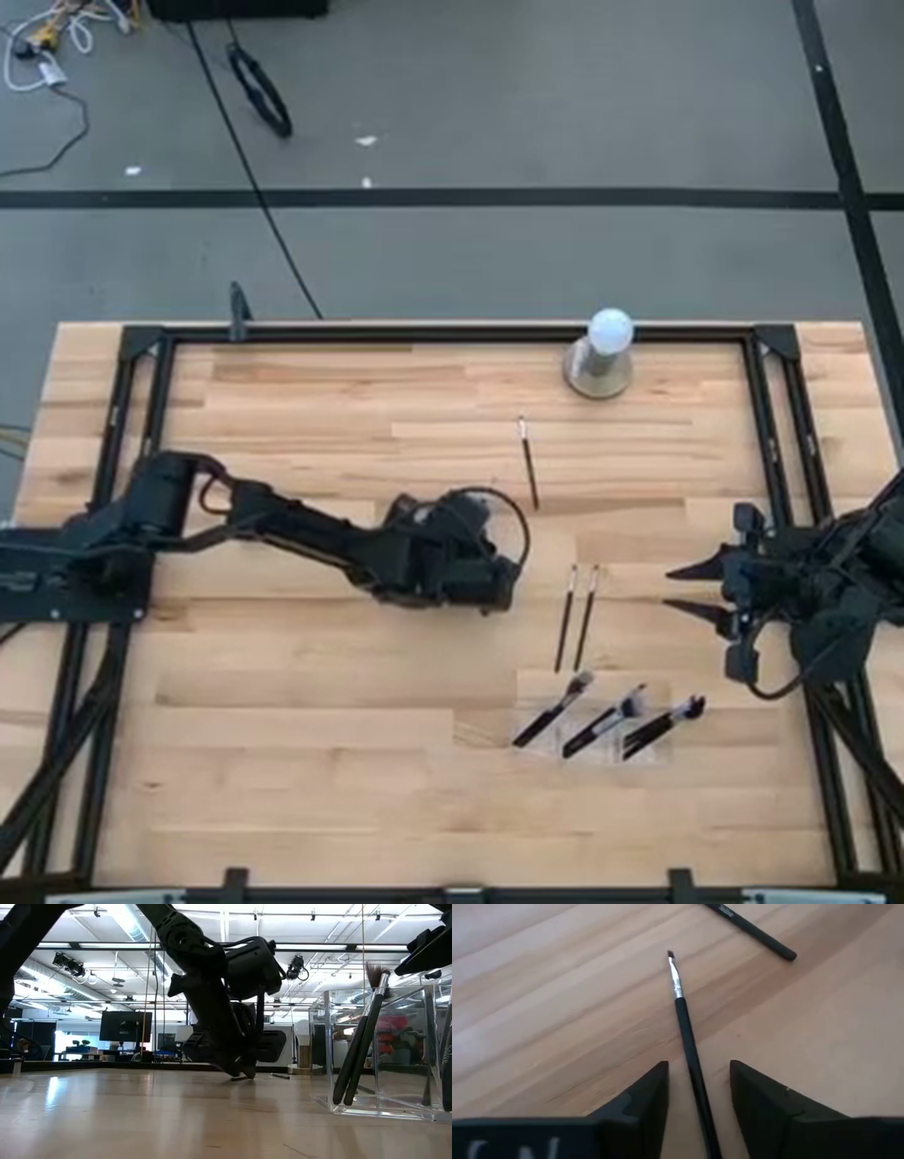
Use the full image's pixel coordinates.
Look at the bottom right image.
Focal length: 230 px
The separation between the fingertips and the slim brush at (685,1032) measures 30 millimetres.
